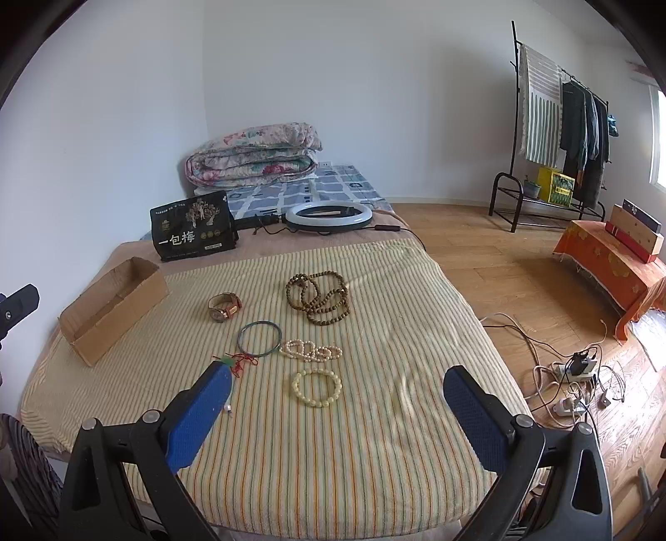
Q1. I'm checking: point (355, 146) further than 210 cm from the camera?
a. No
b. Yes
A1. a

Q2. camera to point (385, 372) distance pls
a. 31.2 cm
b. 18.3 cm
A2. a

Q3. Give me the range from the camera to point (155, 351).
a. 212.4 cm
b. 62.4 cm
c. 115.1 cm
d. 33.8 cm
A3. d

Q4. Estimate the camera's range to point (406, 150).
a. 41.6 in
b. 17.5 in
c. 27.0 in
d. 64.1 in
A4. d

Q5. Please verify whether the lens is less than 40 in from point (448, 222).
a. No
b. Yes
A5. a

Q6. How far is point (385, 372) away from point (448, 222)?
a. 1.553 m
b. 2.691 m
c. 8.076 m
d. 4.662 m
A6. a

